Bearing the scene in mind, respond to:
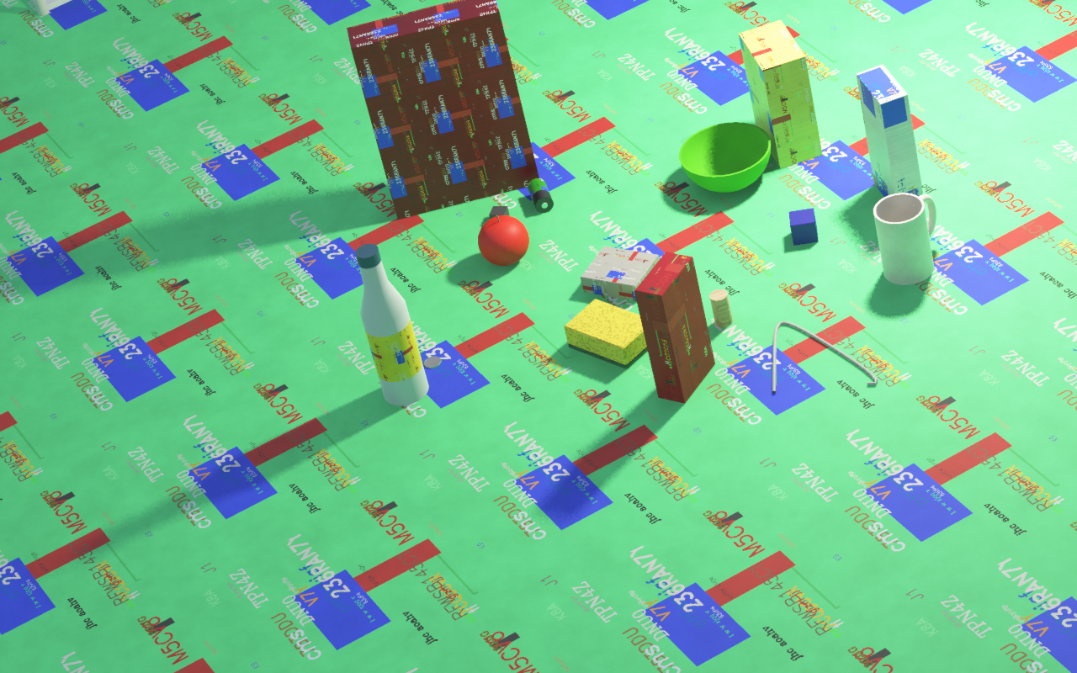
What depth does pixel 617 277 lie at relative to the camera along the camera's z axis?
4.467 m

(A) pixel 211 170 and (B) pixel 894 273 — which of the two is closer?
(B) pixel 894 273

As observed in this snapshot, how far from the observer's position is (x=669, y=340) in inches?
165.84

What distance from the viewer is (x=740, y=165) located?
465.2 centimetres

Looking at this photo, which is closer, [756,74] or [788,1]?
[756,74]

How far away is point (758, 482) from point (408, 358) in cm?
51.0

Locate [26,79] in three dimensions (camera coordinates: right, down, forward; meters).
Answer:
(-0.790, -0.397, 5.212)

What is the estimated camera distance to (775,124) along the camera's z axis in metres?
4.591

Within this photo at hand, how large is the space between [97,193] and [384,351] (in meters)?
0.774

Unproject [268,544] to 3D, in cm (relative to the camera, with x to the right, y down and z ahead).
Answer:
(-33.7, 26.0, 421.5)

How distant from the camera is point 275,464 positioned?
14.235 feet

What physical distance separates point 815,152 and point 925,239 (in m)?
0.335

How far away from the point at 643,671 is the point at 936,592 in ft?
1.156

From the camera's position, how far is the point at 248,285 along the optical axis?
4664mm

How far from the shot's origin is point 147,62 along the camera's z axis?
5.181m

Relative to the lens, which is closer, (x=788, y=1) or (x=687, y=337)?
(x=687, y=337)

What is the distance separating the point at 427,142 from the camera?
4650 millimetres

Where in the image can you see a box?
(781, 92)
